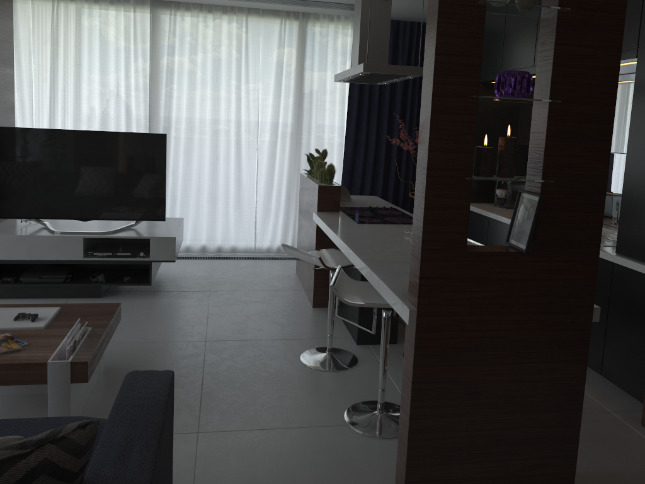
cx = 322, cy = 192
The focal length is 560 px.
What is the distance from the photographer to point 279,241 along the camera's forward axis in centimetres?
605

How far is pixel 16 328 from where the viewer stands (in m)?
2.75

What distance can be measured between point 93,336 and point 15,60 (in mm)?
3777

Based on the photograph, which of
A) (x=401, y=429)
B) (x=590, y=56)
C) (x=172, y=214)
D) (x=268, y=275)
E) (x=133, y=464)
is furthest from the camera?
(x=172, y=214)

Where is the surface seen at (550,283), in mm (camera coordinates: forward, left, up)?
(2130, -872, -348)

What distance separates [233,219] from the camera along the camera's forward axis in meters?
5.93

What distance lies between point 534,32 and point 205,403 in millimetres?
3377

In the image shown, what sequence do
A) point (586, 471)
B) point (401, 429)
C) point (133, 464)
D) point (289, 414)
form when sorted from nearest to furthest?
point (133, 464) → point (401, 429) → point (586, 471) → point (289, 414)

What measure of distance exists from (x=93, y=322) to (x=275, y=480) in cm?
129

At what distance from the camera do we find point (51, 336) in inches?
106

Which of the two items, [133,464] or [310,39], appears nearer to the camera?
[133,464]

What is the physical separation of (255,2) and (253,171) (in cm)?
168

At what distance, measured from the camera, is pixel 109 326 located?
291cm

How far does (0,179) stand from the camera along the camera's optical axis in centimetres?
423

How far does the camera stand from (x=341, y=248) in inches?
126

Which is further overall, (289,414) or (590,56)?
(289,414)

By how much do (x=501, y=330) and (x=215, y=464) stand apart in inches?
50.8

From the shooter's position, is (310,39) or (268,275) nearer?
(268,275)

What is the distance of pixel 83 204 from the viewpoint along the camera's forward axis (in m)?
4.36

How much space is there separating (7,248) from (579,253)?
3858mm

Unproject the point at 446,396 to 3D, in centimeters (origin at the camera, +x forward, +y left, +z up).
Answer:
(211, -47, -77)

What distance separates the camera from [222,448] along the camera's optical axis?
7.94 ft

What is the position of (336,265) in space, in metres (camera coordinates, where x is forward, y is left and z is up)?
(3.16, -0.08, -0.41)
